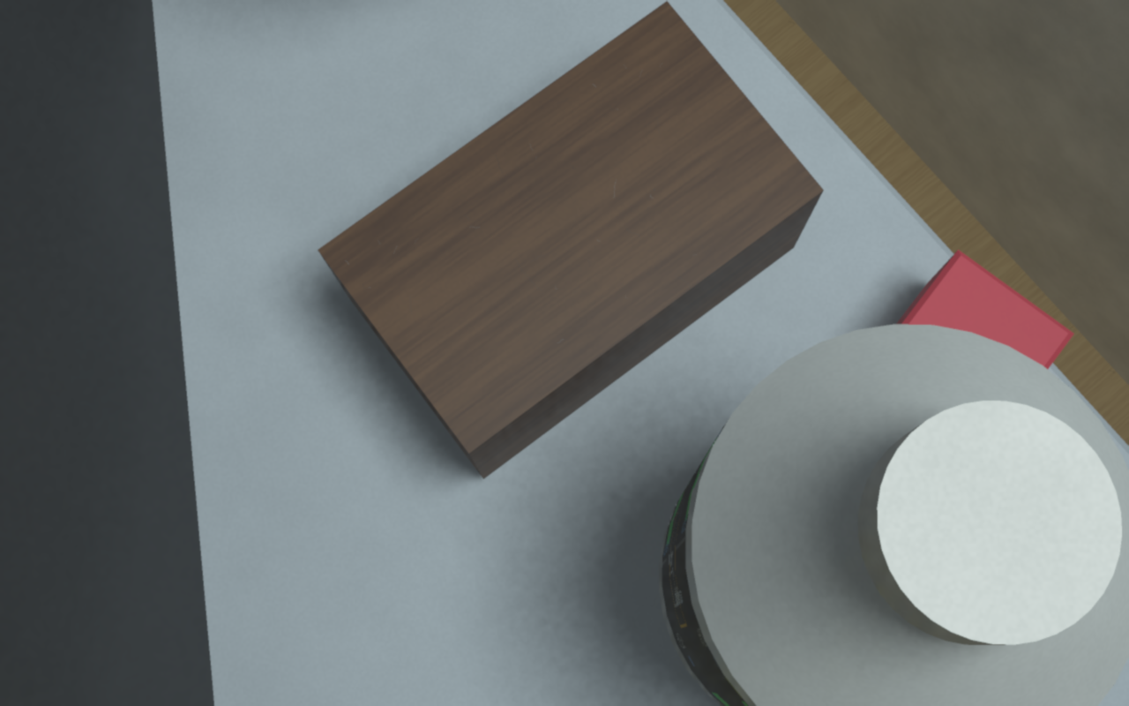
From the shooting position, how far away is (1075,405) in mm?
222

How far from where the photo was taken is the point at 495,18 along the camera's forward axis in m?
0.35

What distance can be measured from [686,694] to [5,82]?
7.21 inches

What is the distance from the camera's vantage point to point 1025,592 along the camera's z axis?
0.18 m

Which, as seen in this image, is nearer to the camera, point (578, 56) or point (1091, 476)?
point (1091, 476)

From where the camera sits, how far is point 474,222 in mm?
291

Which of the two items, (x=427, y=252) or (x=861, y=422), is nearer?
(x=861, y=422)

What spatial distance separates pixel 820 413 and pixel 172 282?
0.570 feet

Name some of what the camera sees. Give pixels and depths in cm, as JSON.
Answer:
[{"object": "block", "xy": [574, 237], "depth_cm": 29.1}]

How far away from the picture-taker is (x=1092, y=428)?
8.67 inches

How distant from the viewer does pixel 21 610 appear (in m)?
0.21

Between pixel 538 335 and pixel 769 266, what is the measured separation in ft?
0.23

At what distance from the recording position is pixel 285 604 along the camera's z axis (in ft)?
1.05

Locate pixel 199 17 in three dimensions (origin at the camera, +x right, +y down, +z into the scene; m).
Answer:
(-0.087, -0.080, 0.347)

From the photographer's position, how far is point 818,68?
1179mm

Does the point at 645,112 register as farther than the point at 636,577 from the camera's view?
No

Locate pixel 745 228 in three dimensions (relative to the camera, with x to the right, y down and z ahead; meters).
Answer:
(0.036, -0.025, 0.291)

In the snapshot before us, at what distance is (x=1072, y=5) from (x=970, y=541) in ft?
2.45
